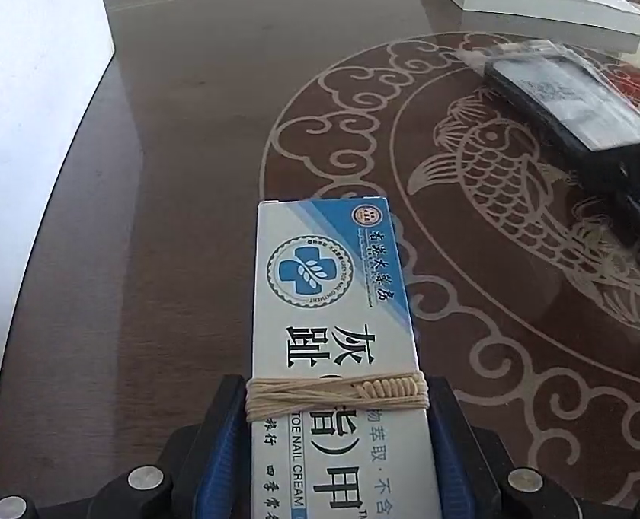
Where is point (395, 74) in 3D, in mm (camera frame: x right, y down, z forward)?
(41, -103, 245)

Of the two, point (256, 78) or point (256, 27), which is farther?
point (256, 27)

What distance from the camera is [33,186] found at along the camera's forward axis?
0.553 feet

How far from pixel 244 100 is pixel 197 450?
188 mm

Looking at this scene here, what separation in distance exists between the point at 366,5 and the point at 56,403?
0.334m

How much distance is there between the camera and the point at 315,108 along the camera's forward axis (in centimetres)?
22.1

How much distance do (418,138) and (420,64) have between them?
80 millimetres

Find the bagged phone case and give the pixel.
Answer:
[607,141]

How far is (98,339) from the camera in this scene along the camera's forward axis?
139mm

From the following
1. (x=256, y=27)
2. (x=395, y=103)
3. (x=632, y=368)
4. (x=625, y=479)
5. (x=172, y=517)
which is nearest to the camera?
(x=172, y=517)

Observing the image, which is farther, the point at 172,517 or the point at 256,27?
the point at 256,27

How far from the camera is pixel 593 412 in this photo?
11.9 cm

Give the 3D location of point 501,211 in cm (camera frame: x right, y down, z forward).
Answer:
(7.1, -1.9, 17.3)

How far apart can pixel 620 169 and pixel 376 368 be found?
126 millimetres

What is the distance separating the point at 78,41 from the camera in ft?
0.708

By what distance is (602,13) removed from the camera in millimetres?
324

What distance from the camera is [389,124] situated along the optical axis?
21.2 cm

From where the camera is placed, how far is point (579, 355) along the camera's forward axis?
0.131m
